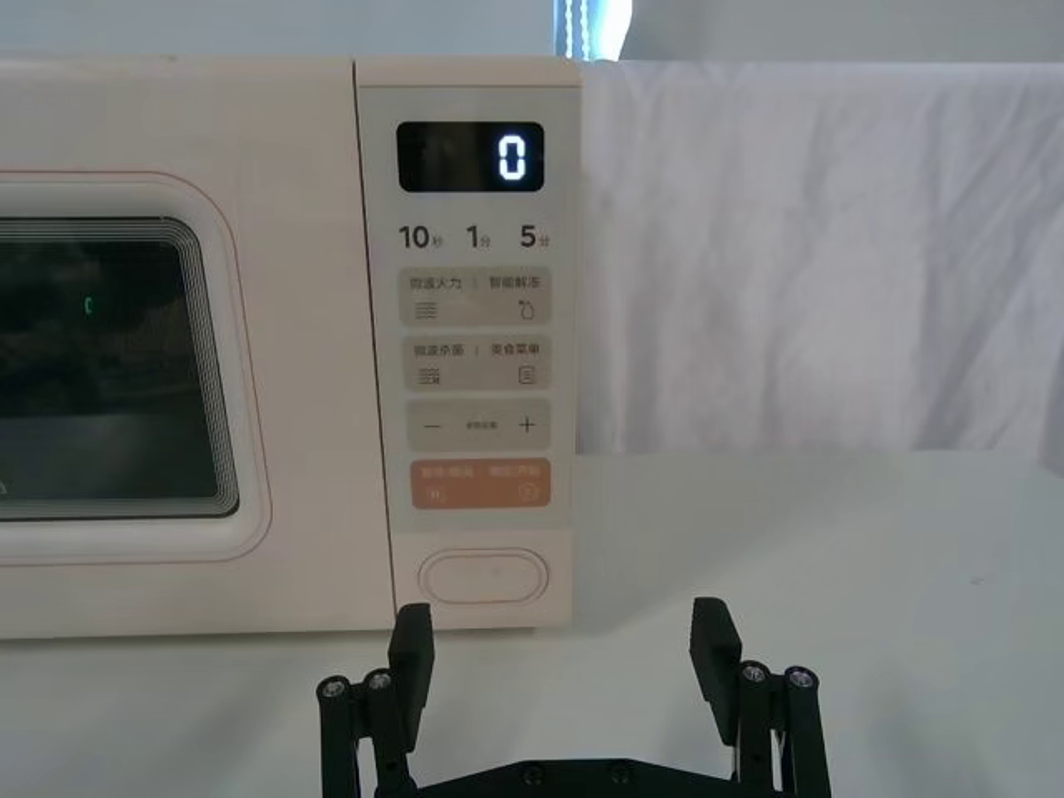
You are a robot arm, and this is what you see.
The span of the control panel along its longest direction is 22.6cm.
The overall length of the blank cream oblong button works out to 5.7cm.
Along its longest axis, the orange key measures 5.9cm.
Side to side, the width of the control panel is about 7.8cm.
The estimated depth of the blank cream oblong button from the camera is 29.2cm.
From where the picture was taken, the control panel is about 25.6cm away.
Looking through the camera, the orange key is about 27.7cm away.
